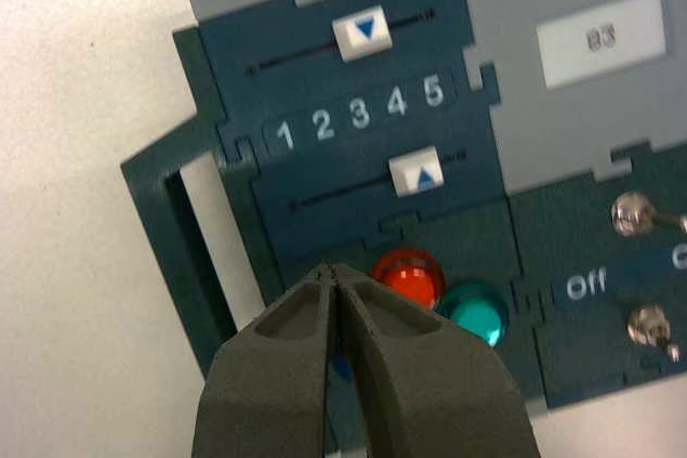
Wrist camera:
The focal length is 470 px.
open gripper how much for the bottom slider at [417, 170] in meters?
0.02 m
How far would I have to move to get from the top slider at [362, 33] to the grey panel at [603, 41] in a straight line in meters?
0.10 m
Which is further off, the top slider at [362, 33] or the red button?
the red button
